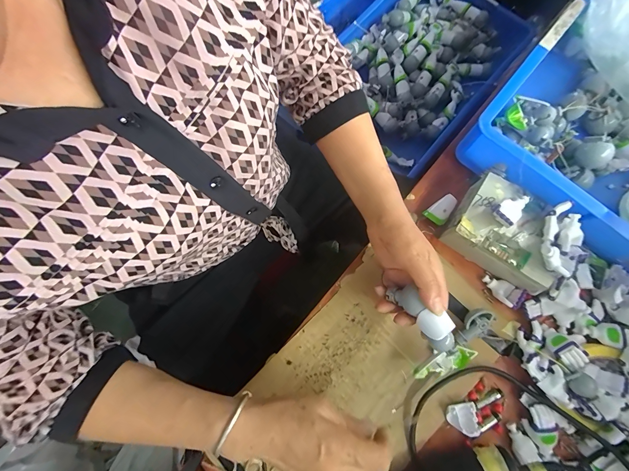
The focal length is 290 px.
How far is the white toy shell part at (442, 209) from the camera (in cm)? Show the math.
Edges: (430, 220), (456, 199)
True size ≈ 4.5 cm
Size in the image = √((456 - 430)² + (220 - 199)²) = 33 px
Depth = focal length · true size / size in the image = 290 · 4.5 / 33 = 39.5 cm
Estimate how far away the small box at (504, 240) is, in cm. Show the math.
Edges: (451, 216), (556, 279)
True size ≈ 15.2 cm
Size in the image = √((556 - 451)² + (279 - 216)²) = 122 px
Depth = focal length · true size / size in the image = 290 · 15.2 / 122 = 36.1 cm
